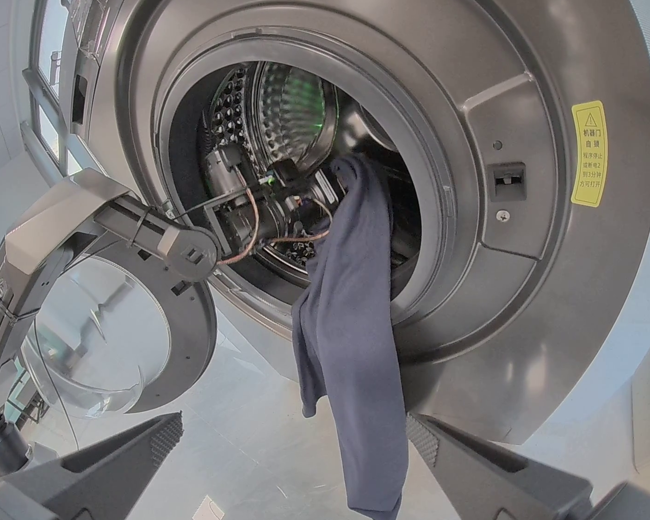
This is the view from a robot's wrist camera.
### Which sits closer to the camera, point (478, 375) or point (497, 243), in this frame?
point (497, 243)

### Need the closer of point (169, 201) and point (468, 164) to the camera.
point (468, 164)

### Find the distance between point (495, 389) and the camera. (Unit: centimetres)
23 cm

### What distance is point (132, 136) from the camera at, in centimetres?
23 cm

